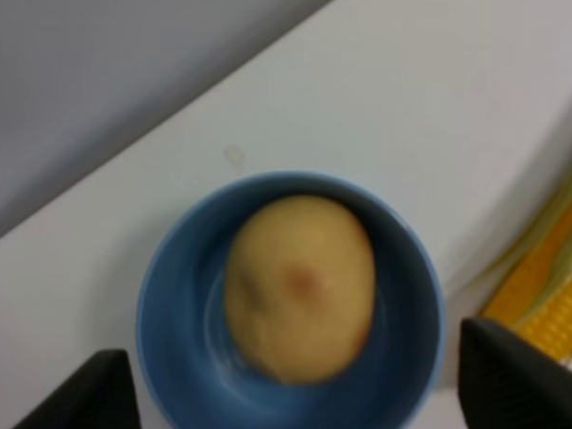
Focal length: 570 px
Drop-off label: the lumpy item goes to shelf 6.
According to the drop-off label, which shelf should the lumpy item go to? The lumpy item should go to shelf 6.
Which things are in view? In view are a blue round container, a lumpy yellowish-tan object, a yellow and orange item, a white surface and dark gripper parts.
is the potato located at [300, 284] further away than 15 inches from cam No
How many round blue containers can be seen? One
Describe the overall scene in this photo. A blue, round container holding a lumpy yellowish-tan object sits on a white surface. Something yellow and orange lies at the right edge, and a grey area fills the upper left corner. Dark, blurry gripper parts show at the lower left and lower right.
Depth estimate for the bowl located at [169, 313], please. Reply in plain English. From the lens, the bowl located at [169, 313] is about 9.0 inches away.
